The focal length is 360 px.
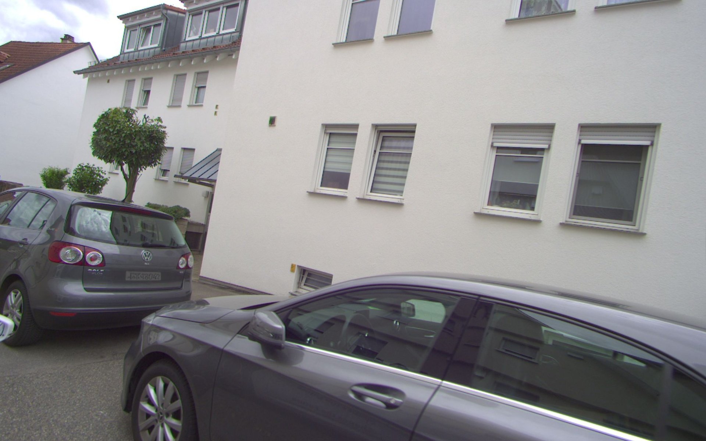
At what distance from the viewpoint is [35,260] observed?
3480mm

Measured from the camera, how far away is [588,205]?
15.7ft

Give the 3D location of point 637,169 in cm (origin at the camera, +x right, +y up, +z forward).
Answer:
(357, 74, 458)

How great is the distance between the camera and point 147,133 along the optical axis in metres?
11.1

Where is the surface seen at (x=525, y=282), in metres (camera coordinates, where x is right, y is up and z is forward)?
(2.30, -0.67, 4.88)

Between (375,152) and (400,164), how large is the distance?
50 centimetres

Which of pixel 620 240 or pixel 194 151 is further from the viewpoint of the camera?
pixel 194 151

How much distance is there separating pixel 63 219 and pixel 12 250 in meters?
0.64

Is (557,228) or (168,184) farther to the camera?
(168,184)

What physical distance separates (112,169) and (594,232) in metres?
17.9

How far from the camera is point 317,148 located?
6.92 m

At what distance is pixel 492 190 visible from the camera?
5.34 metres

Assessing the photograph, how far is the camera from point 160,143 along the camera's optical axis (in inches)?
450

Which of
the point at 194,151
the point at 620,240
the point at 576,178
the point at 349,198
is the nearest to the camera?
the point at 620,240

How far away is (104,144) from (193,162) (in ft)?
9.13

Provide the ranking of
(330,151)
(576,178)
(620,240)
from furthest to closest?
1. (330,151)
2. (576,178)
3. (620,240)

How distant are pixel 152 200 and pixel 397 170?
1142cm

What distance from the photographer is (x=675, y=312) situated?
409cm

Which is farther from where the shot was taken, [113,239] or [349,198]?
[349,198]

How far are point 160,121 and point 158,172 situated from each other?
2.88 metres

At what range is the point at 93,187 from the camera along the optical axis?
14309 mm

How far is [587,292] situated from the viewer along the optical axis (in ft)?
14.8

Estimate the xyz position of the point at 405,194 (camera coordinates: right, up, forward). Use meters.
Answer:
(0.86, 0.58, 6.07)
